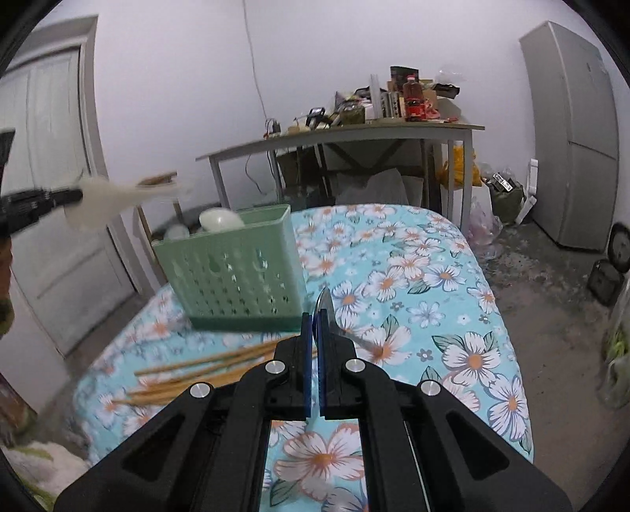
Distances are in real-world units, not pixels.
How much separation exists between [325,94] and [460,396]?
7.512 feet

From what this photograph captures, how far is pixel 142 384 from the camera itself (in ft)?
0.746

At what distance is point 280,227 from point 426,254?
0.264m

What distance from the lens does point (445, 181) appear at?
1402mm

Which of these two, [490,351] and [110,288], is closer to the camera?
[490,351]

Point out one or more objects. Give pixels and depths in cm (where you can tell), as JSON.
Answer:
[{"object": "floral tablecloth", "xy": [414, 276], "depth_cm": 32.8}, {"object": "metal spoon", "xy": [325, 303]}]

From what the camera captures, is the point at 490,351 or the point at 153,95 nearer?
the point at 490,351

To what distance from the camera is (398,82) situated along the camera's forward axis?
121.0 centimetres

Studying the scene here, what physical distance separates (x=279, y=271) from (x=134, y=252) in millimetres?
1432

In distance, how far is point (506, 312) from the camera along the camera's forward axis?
79.5 cm

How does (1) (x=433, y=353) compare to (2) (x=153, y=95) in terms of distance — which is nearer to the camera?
(1) (x=433, y=353)

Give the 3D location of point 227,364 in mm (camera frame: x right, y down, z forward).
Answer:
(-100, 123, 254)

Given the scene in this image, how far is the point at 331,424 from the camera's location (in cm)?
17.7

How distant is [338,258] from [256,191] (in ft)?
6.291

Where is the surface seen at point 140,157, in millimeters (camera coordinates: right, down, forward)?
(-1057, -631, 1121)

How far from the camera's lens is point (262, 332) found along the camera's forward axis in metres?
0.294

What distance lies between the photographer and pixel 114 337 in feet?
3.319

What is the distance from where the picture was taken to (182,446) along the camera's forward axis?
0.037 metres
